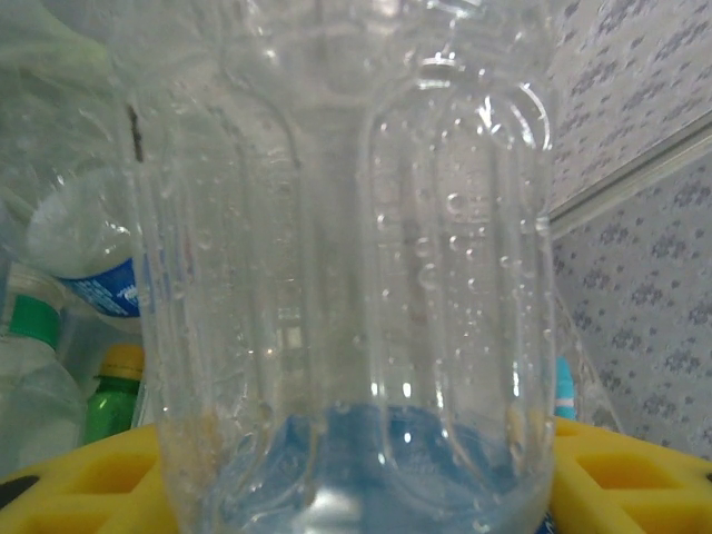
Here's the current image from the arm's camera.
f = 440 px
The vector from the surface at x=77, y=132 to the surface at x=76, y=403 has a length of 12.4cm.
Measured from the camera, the surface at x=80, y=89 is 16.3cm away.
The range from the camera to the surface at x=78, y=366 is 22.5cm.
The scene depth at the surface at x=77, y=132 is 17.3cm.
From the lens, the surface at x=68, y=134 is about 17.3cm away.
Checking the surface at x=76, y=403 against the surface at x=555, y=39, the one with less depth is the surface at x=76, y=403.
Measured from the camera, the surface at x=581, y=87 is 46.2cm away.
